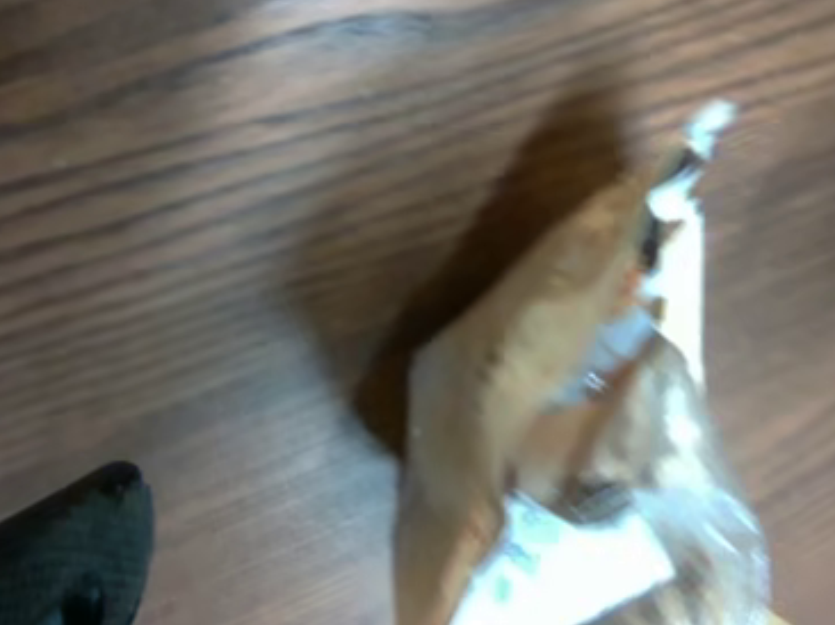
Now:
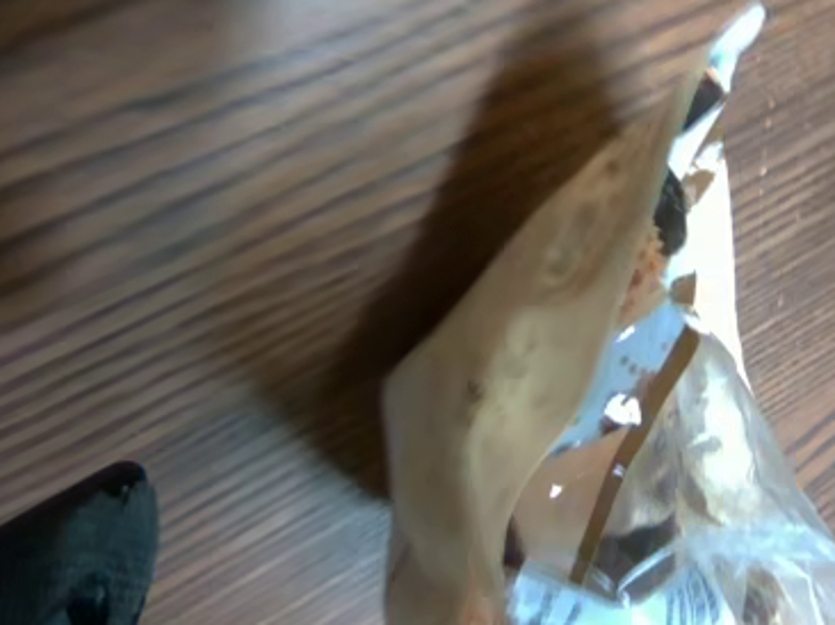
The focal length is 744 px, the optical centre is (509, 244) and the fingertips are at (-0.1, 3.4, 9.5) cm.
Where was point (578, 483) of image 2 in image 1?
[564, 435]
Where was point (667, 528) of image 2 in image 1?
[624, 483]
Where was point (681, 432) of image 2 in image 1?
[643, 410]
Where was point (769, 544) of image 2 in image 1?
[701, 509]
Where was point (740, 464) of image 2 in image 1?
[687, 440]
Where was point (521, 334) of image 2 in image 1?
[532, 318]
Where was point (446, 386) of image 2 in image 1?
[470, 352]
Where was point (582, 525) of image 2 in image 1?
[563, 469]
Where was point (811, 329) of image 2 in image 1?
[767, 368]
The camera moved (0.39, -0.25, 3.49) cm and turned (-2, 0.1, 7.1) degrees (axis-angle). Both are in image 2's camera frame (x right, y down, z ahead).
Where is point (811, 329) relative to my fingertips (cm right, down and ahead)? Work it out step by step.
Match in image 1: (767, 368)
Lens distortion: small
Without the rotation = (767, 368) rotated by (2, -0.1, -7.1) degrees = (776, 309)
Disparity in x = 776 − 811 = -35 px
Pixels from centre = 776 − 509 = 267 px
Depth = (focal length × move right − pixels from centre × move ahead) / disparity = (744 × 0.39 − 267 × 3.49) / (-35) = (290.16 − 931.83) / (-35) = -641.67 / (-35) = 18.3 cm
Right of the camera = (x − centre x) × depth / focal length = (811 − 509) × 18.3 / 744 = 7.4 cm
Down from the camera = (y − centre y) × depth / focal length = (329 − 244) × 18.3 / 744 = 2.1 cm
From the fingertips = (right, down, depth) − fingertips = (7.4, 2.1, 18.3) − (-0.1, 3.4, 9.5) = (7.5, -1.3, 8.8) cm
Between the fingers? no
